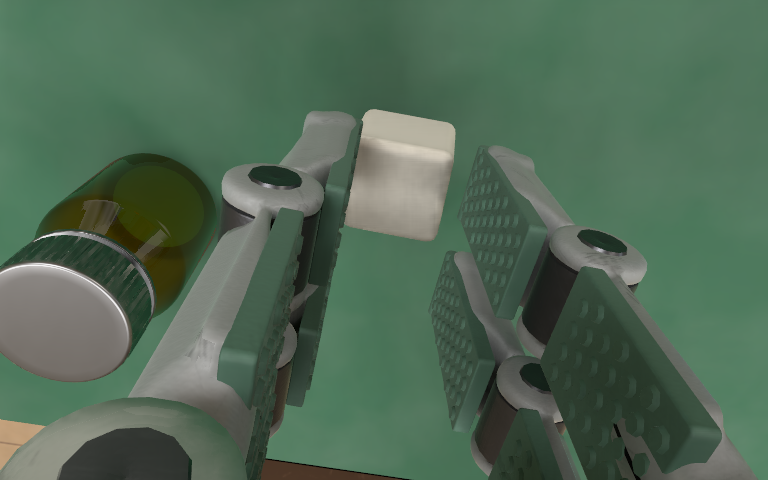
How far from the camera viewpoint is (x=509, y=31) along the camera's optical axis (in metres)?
0.183

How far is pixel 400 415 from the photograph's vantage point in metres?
0.261

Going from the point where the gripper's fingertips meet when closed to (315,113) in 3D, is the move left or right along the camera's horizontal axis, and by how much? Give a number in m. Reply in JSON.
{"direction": "left", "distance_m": 0.019}

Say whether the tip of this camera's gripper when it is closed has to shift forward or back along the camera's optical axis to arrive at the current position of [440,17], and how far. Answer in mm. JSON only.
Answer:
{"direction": "forward", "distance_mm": 51}

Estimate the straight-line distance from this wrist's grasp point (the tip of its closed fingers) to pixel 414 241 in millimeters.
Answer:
90

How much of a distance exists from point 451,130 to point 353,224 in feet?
0.129

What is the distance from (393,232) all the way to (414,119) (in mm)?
34

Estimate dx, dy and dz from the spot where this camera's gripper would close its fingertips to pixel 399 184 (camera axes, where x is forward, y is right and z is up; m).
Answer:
(0.019, 0.000, 0.018)

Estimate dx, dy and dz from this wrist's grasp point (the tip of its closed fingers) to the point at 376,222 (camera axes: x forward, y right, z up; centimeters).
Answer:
(2.6, -0.6, 0.9)

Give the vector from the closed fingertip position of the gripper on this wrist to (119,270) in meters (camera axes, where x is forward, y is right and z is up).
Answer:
(0.017, -0.074, -0.004)

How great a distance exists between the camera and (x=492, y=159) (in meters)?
0.126

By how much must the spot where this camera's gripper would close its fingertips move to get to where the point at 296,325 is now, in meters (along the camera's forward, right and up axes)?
(-0.014, -0.022, -0.014)

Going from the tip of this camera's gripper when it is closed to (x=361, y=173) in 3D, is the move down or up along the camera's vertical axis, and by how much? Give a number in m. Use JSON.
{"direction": "up", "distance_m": 0.021}

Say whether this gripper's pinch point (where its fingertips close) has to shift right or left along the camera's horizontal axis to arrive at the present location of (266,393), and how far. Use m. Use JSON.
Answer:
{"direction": "left", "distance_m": 0.018}

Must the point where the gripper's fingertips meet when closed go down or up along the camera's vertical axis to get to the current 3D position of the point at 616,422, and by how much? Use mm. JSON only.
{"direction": "down", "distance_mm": 19}

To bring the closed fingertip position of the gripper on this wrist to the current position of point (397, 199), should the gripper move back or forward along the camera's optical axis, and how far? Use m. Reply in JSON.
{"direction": "forward", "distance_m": 0.021}

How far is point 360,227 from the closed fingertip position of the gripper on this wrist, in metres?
0.031

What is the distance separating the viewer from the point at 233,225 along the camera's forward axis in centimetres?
8.3

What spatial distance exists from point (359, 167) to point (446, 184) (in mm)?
24

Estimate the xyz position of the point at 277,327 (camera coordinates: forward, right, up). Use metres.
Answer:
(0.068, -0.013, -0.011)
